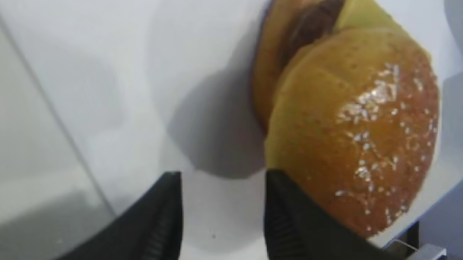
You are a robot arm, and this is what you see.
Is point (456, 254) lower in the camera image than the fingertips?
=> yes
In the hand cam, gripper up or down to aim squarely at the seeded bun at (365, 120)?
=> up
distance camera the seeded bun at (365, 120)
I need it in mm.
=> 126 mm
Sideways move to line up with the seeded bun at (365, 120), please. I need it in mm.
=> right: 48 mm
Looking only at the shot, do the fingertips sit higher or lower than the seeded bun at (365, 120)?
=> lower
